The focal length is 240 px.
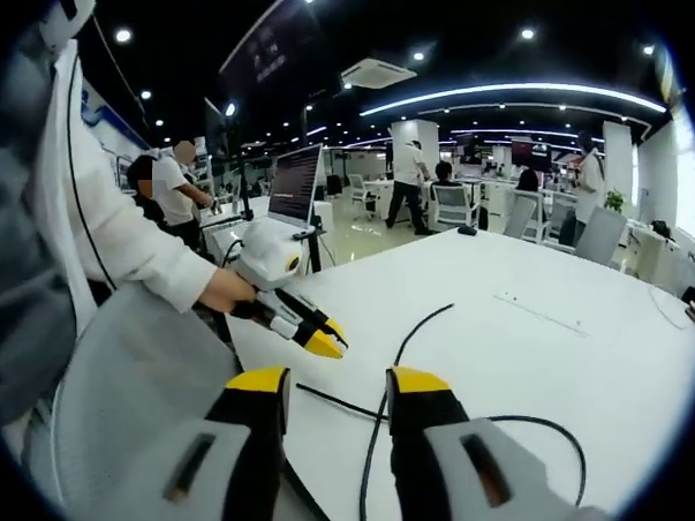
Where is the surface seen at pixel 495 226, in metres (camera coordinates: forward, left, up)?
(3.843, -2.721, 0.627)

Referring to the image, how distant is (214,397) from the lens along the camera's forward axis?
260mm

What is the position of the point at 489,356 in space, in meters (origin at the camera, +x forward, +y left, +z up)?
(0.356, -0.255, -0.171)

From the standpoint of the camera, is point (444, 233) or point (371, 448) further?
point (444, 233)

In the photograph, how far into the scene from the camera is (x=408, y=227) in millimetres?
4178

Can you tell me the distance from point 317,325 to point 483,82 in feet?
15.76

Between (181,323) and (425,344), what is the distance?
0.42 m

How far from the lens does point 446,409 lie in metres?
0.07

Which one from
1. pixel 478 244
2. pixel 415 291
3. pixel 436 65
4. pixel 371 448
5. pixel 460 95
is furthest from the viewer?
pixel 460 95

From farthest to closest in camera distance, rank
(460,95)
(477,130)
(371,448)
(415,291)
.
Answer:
(477,130) → (460,95) → (415,291) → (371,448)

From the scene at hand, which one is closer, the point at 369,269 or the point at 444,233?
the point at 369,269

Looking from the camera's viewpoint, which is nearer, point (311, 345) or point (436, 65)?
point (311, 345)

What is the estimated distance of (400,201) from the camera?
3874 mm

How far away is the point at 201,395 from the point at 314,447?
0.16 metres

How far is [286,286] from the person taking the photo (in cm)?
34.4

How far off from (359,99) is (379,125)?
3.282ft

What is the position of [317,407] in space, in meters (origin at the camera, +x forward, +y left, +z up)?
(0.305, 0.042, -0.214)

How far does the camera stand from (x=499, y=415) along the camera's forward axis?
24.0cm

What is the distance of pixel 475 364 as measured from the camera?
1.137ft

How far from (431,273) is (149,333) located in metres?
0.69

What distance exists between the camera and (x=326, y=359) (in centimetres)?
40.3

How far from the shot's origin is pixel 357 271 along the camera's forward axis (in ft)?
2.47

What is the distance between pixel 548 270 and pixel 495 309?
39.2cm
